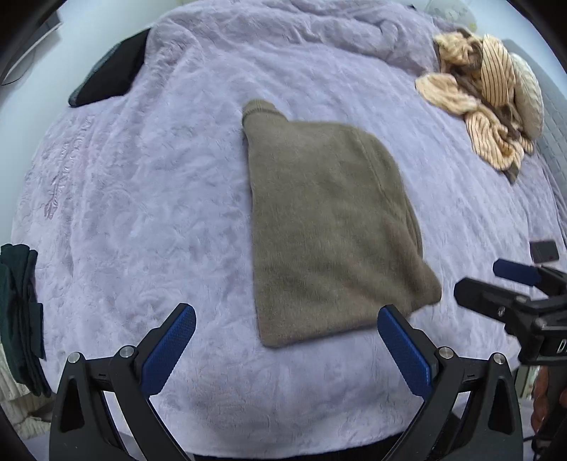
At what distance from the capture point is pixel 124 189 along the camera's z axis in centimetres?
24.8

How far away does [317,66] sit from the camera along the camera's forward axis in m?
0.367

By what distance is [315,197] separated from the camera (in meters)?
0.224

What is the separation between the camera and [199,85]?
30.3 centimetres

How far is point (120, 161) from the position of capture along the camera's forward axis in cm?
25.0

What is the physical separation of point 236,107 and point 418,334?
36.8 cm

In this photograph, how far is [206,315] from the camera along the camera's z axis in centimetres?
22.4

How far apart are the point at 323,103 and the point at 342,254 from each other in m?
0.279

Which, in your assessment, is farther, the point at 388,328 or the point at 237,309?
the point at 237,309

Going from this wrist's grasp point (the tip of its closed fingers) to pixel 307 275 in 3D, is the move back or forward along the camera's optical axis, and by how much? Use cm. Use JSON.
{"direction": "forward", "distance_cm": 8.4}

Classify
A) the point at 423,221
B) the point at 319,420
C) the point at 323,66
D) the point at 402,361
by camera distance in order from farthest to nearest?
the point at 323,66 > the point at 423,221 > the point at 319,420 > the point at 402,361

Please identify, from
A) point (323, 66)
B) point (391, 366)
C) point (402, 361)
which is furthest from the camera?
point (323, 66)

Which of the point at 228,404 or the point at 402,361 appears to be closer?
the point at 402,361

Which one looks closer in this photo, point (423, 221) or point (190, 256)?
point (190, 256)

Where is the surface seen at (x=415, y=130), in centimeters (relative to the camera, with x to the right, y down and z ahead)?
(27.1, -23.2, 35.3)

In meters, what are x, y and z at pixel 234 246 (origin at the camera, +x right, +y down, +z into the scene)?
(-0.059, 0.006, 0.250)

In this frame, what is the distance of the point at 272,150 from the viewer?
0.233 m

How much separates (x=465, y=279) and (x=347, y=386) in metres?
0.194

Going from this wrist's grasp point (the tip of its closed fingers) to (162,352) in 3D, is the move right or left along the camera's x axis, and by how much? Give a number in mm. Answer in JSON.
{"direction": "left", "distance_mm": 49}

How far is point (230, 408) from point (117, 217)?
28.6 cm

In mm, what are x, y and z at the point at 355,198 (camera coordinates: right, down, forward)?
(80, -50, 236)

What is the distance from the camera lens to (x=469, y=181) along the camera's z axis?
34.1 centimetres

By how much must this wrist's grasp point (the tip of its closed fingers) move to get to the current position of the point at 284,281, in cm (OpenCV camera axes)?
(0.0, 0.4, 8.1)

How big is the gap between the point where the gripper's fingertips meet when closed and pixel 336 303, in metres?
0.106

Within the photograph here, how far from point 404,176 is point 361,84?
0.247 meters

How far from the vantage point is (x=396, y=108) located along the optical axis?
0.363 m

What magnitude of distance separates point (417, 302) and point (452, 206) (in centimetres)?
22.8
